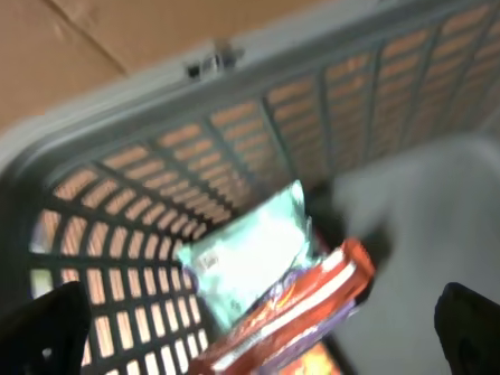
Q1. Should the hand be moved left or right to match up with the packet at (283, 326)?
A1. Hmm, right.

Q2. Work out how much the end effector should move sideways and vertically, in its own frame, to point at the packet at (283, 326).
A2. Move 0.7 inches right and 6.8 inches down.

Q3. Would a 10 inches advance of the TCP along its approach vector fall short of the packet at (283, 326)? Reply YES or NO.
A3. NO

